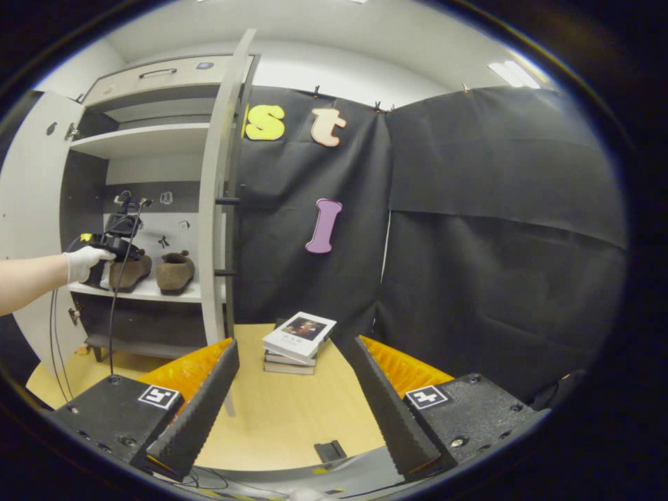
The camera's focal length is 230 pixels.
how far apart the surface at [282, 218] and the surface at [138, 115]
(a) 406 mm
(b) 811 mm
b
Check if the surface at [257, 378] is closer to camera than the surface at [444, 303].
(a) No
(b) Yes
b
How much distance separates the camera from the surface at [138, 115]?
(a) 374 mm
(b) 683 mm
a
